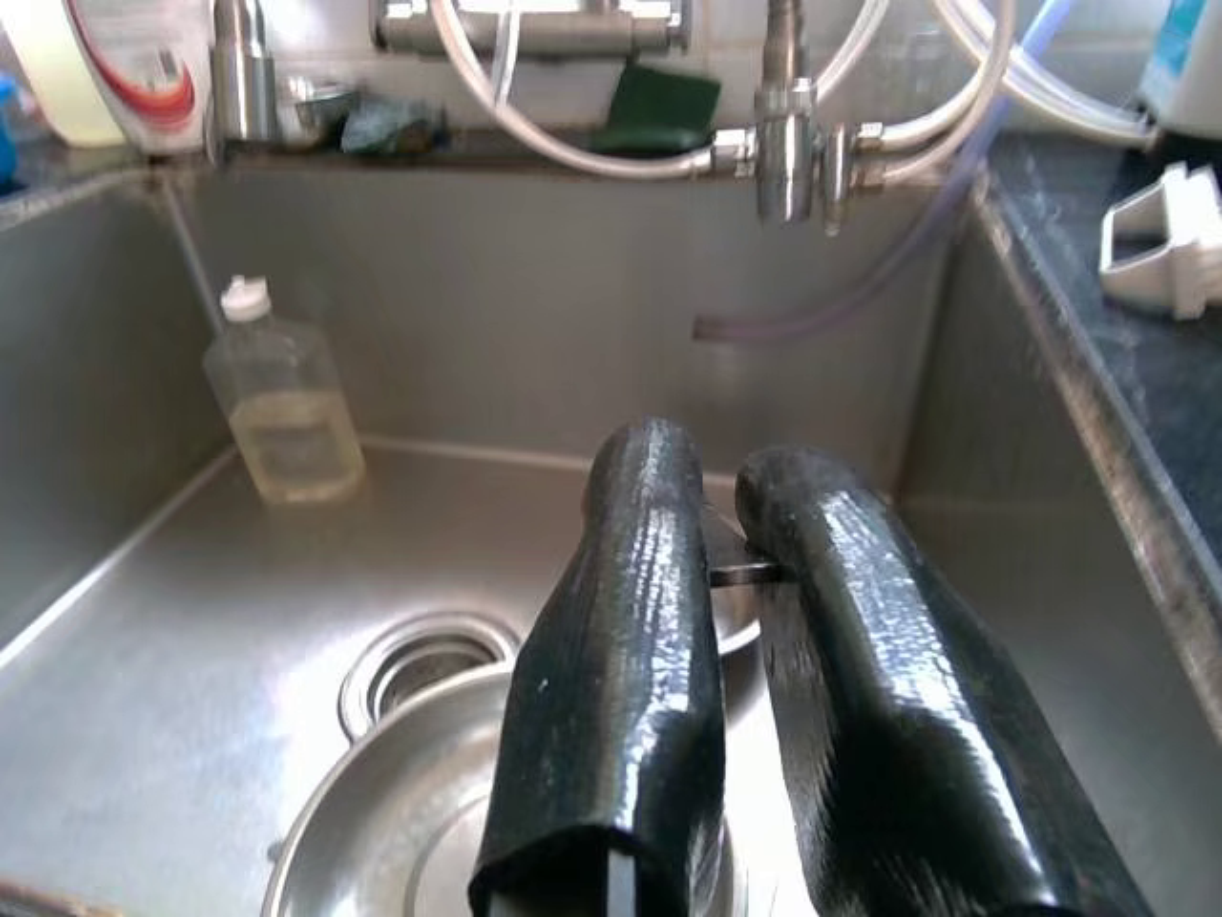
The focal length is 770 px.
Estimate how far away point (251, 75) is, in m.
0.30
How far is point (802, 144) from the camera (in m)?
0.31
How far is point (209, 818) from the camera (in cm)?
37.9
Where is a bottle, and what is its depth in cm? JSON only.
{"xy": [270, 367], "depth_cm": 51.0}
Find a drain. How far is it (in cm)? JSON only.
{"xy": [426, 650], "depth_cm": 46.0}
